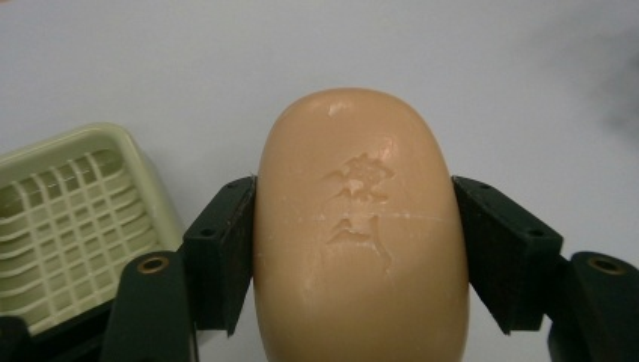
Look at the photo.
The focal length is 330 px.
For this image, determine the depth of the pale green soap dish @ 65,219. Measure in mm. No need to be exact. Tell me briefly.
Estimated at 164 millimetres.
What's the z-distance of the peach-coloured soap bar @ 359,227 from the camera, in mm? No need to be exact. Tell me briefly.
The peach-coloured soap bar @ 359,227 sits about 74 millimetres away.
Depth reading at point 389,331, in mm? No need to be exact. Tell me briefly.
Approximately 67 millimetres.
